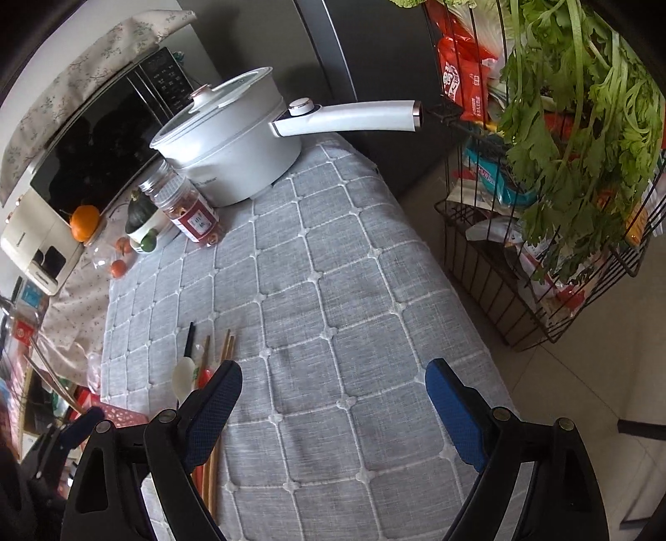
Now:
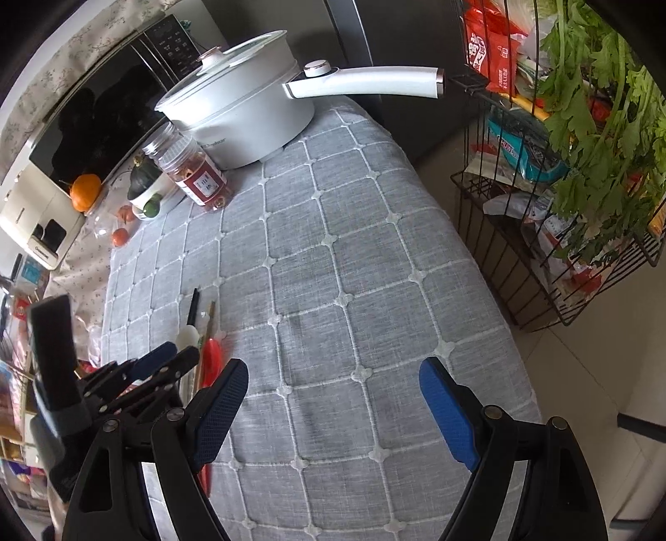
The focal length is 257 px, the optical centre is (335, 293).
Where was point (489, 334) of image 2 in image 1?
[468, 360]
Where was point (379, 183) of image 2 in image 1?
[361, 219]
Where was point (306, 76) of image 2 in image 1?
[291, 115]
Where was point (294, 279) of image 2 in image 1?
[283, 314]
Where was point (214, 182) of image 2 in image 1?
[207, 220]
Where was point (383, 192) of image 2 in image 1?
[365, 228]
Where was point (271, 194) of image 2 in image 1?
[261, 232]
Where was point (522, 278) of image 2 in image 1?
[508, 300]
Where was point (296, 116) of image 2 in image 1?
[284, 153]
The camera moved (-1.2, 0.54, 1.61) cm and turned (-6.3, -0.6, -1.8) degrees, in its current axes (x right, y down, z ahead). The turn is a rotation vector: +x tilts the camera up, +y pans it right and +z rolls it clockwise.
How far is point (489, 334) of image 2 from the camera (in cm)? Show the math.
Same point in image 1: (468, 360)
Lens distortion: too large to triangulate
Depth ≈ 18.2 cm
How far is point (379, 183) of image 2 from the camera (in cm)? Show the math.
Same point in image 1: (361, 219)
Lens distortion: too large to triangulate
Depth ≈ 27.2 cm
